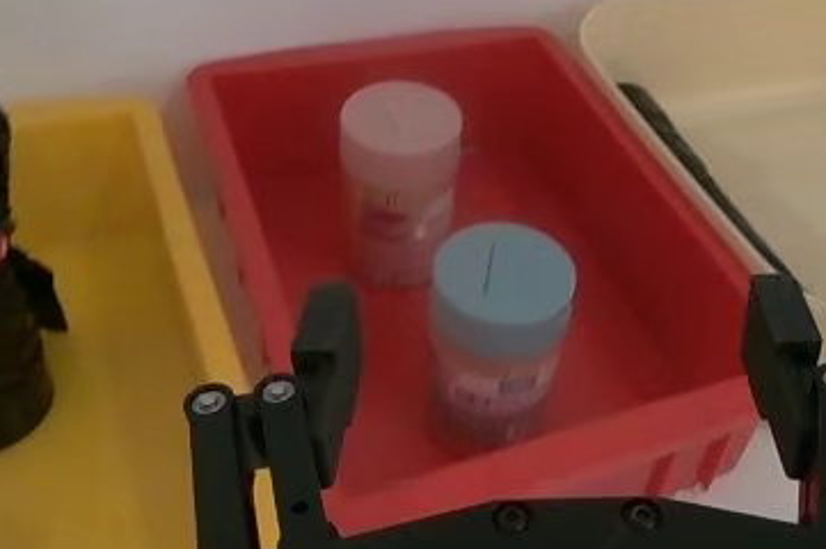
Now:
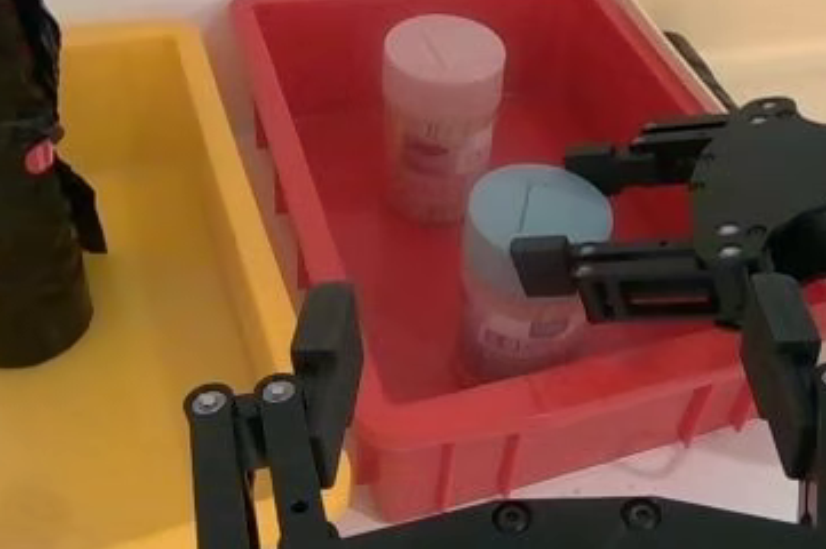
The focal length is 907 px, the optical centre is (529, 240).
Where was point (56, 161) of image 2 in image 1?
[9, 251]
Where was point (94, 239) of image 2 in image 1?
[54, 319]
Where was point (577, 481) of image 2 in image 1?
hidden
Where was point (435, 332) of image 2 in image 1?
[401, 400]
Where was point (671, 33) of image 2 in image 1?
[628, 84]
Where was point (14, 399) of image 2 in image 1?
out of view
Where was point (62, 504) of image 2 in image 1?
out of view
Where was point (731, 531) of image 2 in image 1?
on the gripper
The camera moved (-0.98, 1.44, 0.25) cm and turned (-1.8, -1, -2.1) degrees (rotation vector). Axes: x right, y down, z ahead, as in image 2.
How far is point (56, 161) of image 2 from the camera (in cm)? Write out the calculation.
In image 1: (9, 251)
Lens distortion: small
Without the rotation = (9, 251) rotated by (1.8, 1, 2.1) degrees = (30, 204)
Disparity in y = 204 − 161 = 43 px
Pixels from centre = 204 − 240 = -36 px
Depth = (focal length × move down − pixels from centre × move ahead) ÷ disparity = (907 × 1.44 − (-36) × 0.25) ÷ 43 = (1306.08 − (-9)) ÷ 43 = 1315.08 ÷ 43 = 30.6 cm
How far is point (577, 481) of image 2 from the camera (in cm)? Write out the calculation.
In image 1: hidden, so can't triangulate
Depth by eye ≈ 32.9 cm
